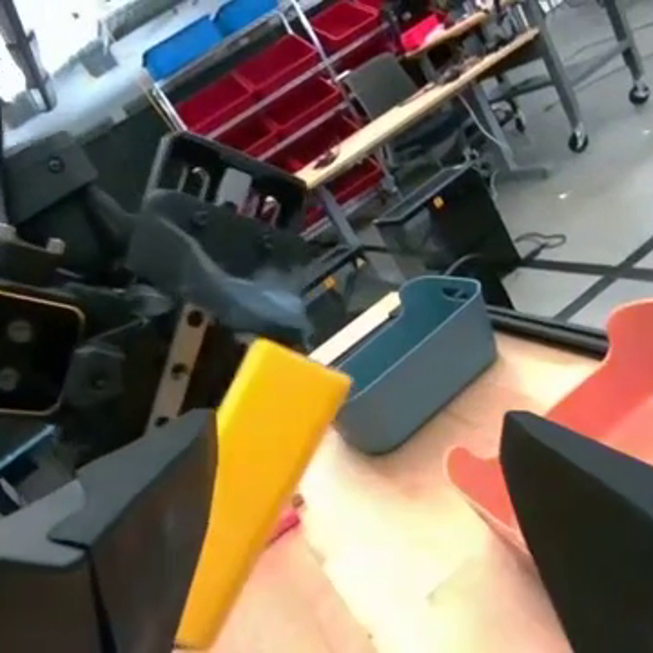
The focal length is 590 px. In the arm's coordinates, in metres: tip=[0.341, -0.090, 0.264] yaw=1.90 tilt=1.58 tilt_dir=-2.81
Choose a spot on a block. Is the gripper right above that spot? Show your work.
Block: pixel (262, 476)
Going straight down, the gripper lands: below the image
Error right in the image: about -0.031 m
Error up in the image: about 0.019 m
Image right, in the arm's axes = (cos(yaw), sin(yaw)) = (cos(1.90), sin(1.90)) = (-0.323, 0.946)
Image up, in the arm's axes = (-sin(yaw), cos(yaw)) = (-0.946, -0.323)
Move = error right * image right + error up * image up = -0.031 * (-0.323, 0.946) + 0.019 * (-0.946, -0.323) = (-0.008, -0.035) m
Goal = tip + move = (0.341, -0.090) + (-0.008, -0.035) = (0.333, -0.125) m
Length of the move = sqrt((-0.008)^2 + (-0.035)^2) = 0.036 m
Lined up (within 0.02 m)? 0.036 >= 0.02, so no
